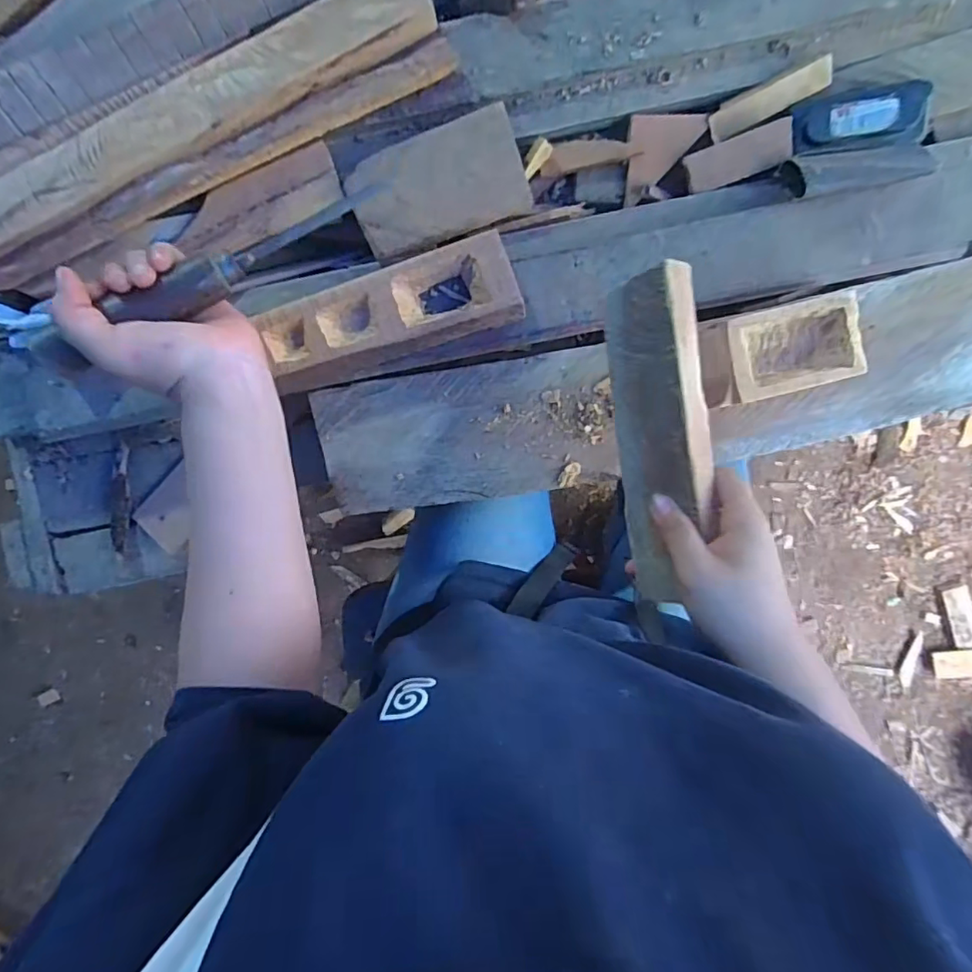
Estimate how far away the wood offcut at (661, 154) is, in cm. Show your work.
Edges: (634, 115), (634, 205)
Real span ≈ 7.5 cm
Span in pixels = 205 − 115 = 90 px
Focal length ≈ 550 px
Distance from the camera = focal length × real span / span in pixels = 550 × 7.5 / 90 = 45.8 cm
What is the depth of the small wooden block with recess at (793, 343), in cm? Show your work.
Edges: (701, 371), (861, 332)
Real span ≈ 13.0 cm
Span in pixels = √((861 − 701)² + (371 − 332)²) = 165 px
Distance from the camera = focal length × real span / span in pixels = 550 × 13.0 / 165 = 43.3 cm
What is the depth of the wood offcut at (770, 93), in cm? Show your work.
Edges: (708, 129), (833, 67)
Real span ≈ 11.3 cm
Span in pixels = √((833 − 708)² + (129 − 67)²) = 140 px
Distance from the camera = focal length × real span / span in pixels = 550 × 11.3 / 140 = 44.4 cm
